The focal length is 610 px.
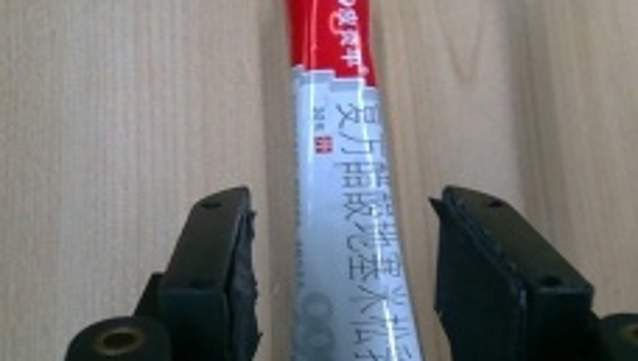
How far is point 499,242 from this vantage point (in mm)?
83

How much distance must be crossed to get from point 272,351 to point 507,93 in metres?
0.086

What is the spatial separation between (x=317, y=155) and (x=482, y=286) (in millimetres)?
58

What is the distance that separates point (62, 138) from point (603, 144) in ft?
0.441

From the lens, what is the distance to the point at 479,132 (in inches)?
6.03

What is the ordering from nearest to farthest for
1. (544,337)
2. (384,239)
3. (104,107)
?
(544,337)
(384,239)
(104,107)

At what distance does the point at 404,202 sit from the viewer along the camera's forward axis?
0.488ft

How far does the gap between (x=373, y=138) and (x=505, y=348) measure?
0.219 ft

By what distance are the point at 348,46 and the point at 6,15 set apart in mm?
93

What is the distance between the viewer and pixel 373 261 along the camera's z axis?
13.0cm

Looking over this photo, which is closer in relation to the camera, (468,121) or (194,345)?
(194,345)

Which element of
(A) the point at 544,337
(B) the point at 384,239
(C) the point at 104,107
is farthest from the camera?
(C) the point at 104,107

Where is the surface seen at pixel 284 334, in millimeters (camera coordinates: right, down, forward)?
(-8, 36, 139)

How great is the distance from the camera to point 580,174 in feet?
0.495

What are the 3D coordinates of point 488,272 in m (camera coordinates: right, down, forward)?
(0.022, 0.012, 0.081)

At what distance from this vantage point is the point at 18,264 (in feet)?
0.469

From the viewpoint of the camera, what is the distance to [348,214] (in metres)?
0.131

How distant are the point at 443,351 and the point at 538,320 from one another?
7.3 cm

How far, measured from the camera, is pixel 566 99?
0.156 metres

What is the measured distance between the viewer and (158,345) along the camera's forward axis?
0.220 ft

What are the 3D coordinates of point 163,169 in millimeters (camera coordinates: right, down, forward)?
(-38, -3, 149)

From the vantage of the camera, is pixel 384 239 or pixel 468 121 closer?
pixel 384 239

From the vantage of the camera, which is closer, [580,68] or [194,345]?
[194,345]
